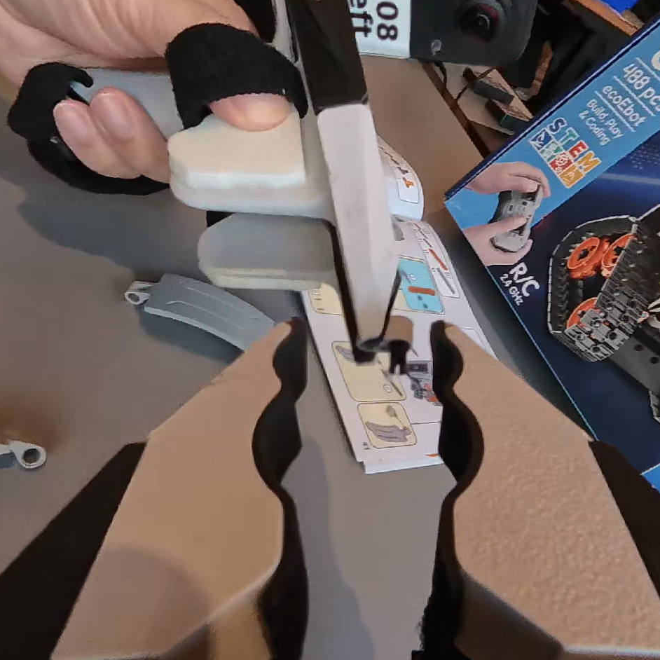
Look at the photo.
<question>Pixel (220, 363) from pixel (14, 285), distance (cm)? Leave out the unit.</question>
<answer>8.2</answer>
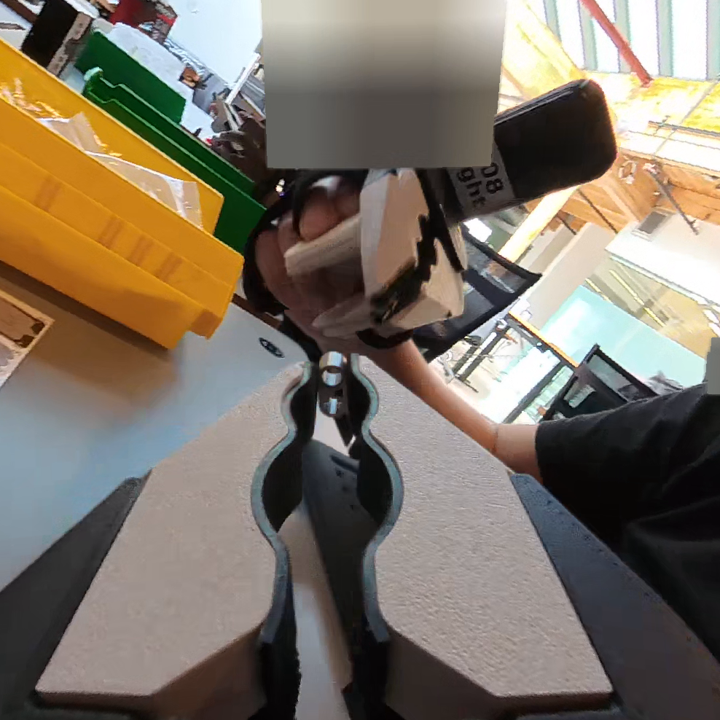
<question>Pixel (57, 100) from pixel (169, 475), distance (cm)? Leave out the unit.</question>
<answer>57.2</answer>
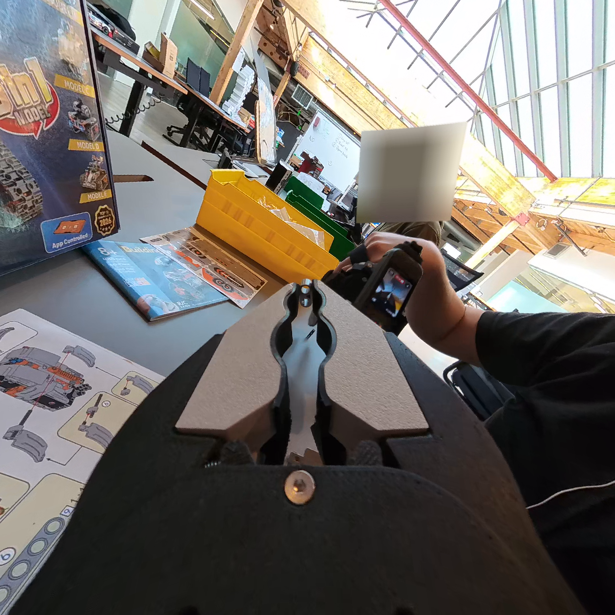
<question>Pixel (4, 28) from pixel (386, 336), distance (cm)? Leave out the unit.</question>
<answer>28.9</answer>
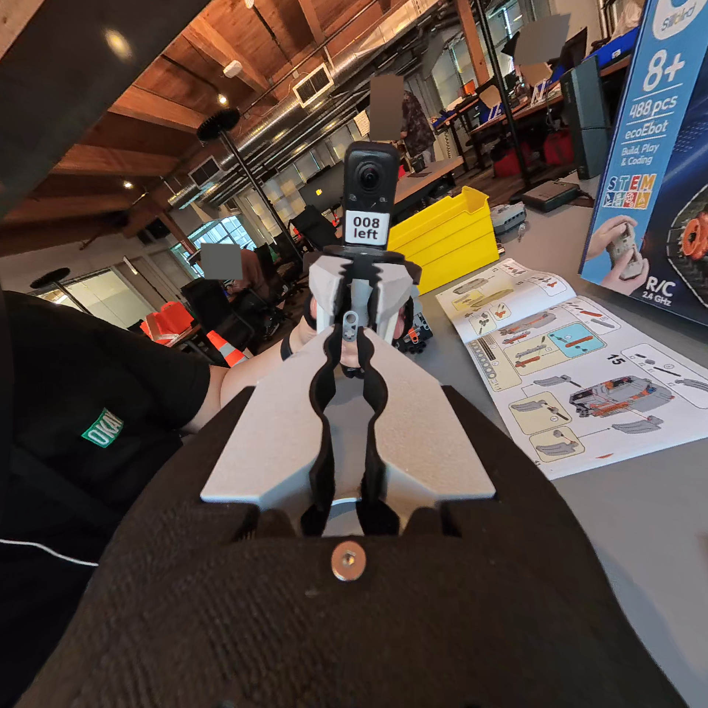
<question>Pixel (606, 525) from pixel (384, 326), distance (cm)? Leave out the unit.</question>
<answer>16.1</answer>
